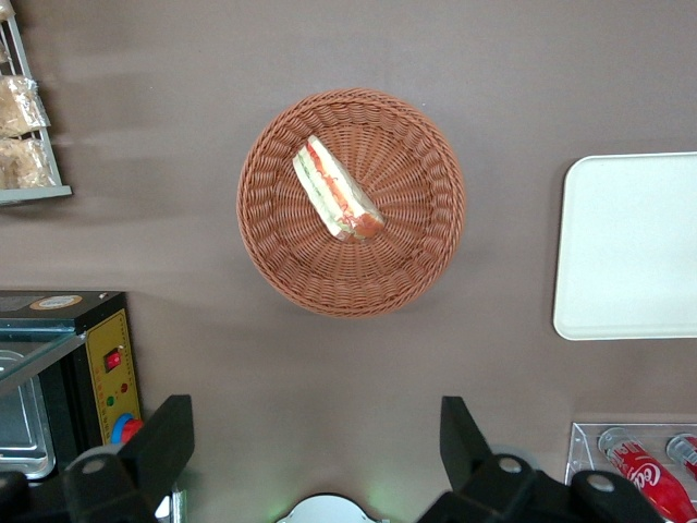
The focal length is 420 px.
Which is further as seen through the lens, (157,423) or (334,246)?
(334,246)

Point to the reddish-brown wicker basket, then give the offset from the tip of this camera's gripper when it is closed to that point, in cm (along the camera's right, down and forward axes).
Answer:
(272, 251), offset (-9.7, -7.5, 42.3)

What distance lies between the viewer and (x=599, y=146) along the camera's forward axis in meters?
0.563

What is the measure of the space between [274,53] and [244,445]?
1.971ft

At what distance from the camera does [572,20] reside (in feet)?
1.732

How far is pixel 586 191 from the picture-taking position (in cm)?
57.7

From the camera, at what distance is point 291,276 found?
59.1 centimetres

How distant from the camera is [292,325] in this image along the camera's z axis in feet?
2.116

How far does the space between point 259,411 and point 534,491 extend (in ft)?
2.112

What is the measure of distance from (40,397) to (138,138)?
364 mm

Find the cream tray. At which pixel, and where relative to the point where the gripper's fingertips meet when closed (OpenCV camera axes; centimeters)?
(632, 244), offset (40.8, -8.4, 42.9)

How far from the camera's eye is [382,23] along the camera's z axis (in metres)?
0.537

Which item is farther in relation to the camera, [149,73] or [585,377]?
[585,377]

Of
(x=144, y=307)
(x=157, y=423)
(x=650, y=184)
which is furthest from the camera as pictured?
(x=144, y=307)

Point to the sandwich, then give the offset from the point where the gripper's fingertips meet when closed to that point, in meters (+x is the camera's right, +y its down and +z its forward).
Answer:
(334, 193), offset (-0.007, -0.137, 0.324)

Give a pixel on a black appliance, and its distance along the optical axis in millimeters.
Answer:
[64,371], 525 millimeters

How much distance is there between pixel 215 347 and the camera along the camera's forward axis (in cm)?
66.0

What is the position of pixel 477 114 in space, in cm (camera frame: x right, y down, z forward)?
(16.8, -20.2, 56.0)

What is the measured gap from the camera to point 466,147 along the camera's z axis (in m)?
0.571

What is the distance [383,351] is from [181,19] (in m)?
0.537

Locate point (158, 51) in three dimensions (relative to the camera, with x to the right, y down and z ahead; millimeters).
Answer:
(-256, -286, 556)
